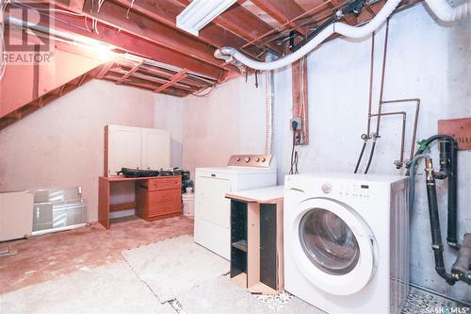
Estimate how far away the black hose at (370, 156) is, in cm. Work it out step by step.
Endpoints: (375, 139), (366, 173)
Actual size: about 32.4 cm
Size in pixels = sqrt((375 - 366)^2 + (173 - 139)^2) = 35 px
Focal length: about 220 px
Depth = focal length * actual size / size in pixels = 220 * 32.4 / 35 = 203.7 cm
